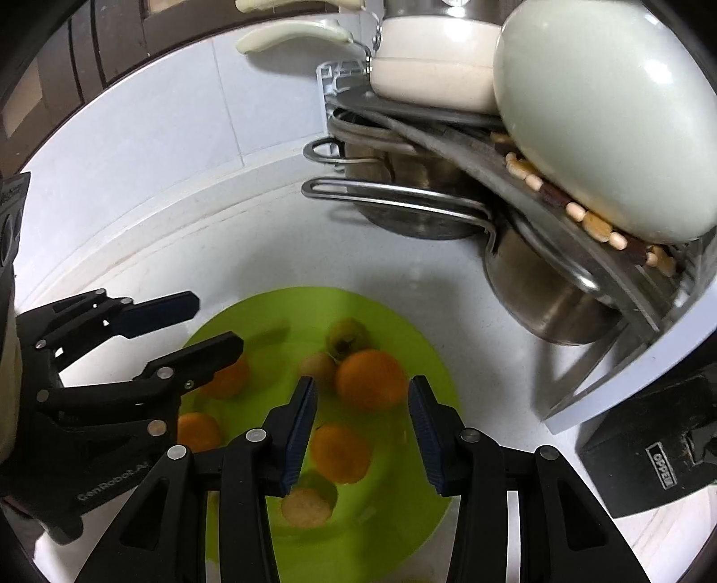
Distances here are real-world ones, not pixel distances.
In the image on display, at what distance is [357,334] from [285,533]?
0.485ft

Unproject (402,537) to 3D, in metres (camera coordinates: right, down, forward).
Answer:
(0.022, 0.128, 0.114)

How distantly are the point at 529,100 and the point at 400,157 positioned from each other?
5.26 inches

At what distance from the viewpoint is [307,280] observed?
25.0 cm

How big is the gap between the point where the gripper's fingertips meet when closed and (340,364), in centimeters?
4.6

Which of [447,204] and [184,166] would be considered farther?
[184,166]

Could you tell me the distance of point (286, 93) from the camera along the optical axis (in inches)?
10.48

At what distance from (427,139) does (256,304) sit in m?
0.177

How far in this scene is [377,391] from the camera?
15.1 centimetres

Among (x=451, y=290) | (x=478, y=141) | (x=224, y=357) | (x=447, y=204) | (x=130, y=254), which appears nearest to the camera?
(x=224, y=357)

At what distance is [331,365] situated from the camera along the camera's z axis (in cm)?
17.3

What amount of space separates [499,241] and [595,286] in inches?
3.56

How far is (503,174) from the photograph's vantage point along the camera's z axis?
0.118 meters

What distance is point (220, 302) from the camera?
241mm

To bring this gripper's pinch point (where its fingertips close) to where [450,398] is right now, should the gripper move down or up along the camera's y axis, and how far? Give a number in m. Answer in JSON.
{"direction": "down", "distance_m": 0.020}

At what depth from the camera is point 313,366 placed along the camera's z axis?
172mm

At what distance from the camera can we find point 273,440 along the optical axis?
7.6 cm

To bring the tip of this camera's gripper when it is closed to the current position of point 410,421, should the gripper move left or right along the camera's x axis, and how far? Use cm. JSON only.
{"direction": "right", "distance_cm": 2.9}

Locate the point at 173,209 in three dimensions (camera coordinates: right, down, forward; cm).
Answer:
(-26.3, -13.8, 30.1)

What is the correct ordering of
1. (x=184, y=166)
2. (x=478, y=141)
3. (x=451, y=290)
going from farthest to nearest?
1. (x=184, y=166)
2. (x=451, y=290)
3. (x=478, y=141)

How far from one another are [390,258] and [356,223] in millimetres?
68

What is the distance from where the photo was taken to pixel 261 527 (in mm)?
44

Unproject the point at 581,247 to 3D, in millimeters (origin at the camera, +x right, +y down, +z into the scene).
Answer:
(95, -26, 90)

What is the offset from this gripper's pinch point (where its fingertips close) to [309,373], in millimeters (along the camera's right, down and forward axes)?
(-35, 6, 43)

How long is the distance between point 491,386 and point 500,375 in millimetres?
12

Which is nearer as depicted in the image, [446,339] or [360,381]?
[360,381]

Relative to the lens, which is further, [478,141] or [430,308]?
[430,308]
